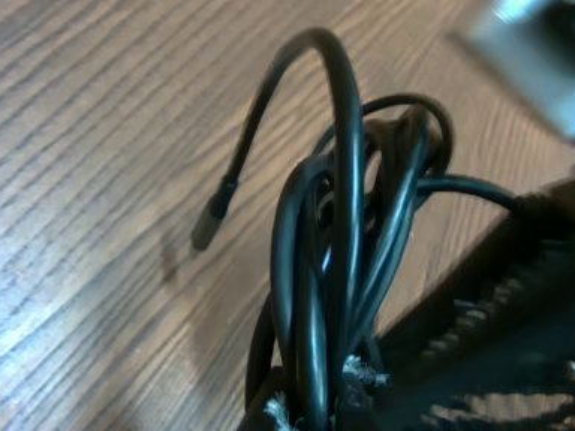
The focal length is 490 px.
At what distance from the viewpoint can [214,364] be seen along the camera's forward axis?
229 millimetres

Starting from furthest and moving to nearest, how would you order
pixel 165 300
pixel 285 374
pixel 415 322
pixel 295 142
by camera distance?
pixel 295 142 → pixel 165 300 → pixel 415 322 → pixel 285 374

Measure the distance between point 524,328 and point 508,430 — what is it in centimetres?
3.7

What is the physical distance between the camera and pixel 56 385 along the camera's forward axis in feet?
0.632

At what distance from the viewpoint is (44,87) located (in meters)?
0.232

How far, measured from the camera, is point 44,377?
7.54 inches

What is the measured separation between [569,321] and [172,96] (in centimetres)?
22.7

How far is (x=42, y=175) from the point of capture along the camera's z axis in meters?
0.218

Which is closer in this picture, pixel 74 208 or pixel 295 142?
pixel 74 208

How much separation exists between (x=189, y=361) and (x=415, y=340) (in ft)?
0.376

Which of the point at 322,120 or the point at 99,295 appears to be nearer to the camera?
the point at 99,295

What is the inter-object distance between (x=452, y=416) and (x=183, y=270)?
0.148 m

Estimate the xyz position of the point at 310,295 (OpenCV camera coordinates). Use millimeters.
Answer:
(4, 14, 88)

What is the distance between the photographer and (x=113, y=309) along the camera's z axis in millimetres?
214

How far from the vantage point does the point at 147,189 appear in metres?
0.242

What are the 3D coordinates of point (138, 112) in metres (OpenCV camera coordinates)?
(-0.075, -0.052, 0.254)

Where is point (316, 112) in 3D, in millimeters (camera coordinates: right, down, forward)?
(20, -68, 325)

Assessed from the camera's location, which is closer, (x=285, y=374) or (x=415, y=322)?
(x=285, y=374)

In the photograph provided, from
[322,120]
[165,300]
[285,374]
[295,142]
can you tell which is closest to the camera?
[285,374]

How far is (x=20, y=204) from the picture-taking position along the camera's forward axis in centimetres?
20.9

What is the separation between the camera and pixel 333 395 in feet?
0.276

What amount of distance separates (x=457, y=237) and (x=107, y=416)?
0.269m

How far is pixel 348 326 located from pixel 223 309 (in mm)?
159
